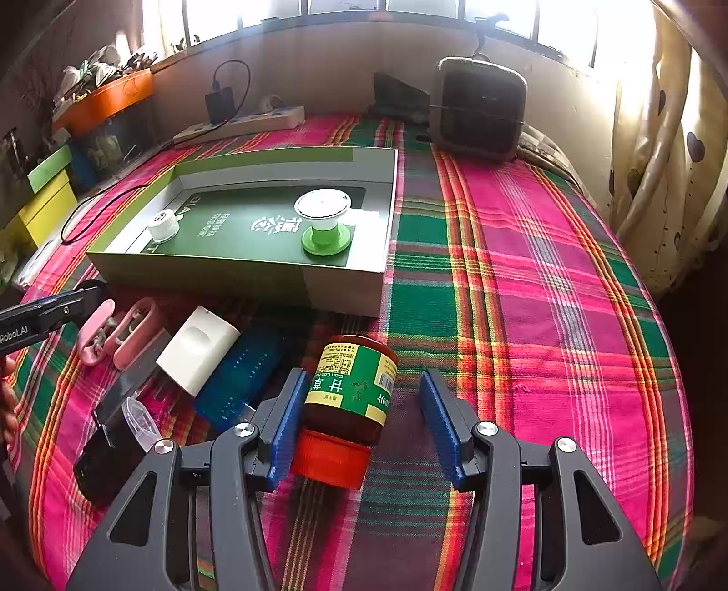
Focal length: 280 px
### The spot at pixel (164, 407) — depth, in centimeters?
~11.2 cm

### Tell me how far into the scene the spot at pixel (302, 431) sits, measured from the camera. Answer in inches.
~3.6 in

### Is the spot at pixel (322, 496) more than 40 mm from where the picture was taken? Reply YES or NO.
YES

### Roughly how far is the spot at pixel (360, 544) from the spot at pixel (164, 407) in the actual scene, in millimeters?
~115 mm

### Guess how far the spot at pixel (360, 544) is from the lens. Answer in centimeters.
~8.0 cm

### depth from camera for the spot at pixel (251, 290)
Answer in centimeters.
~14.4 cm

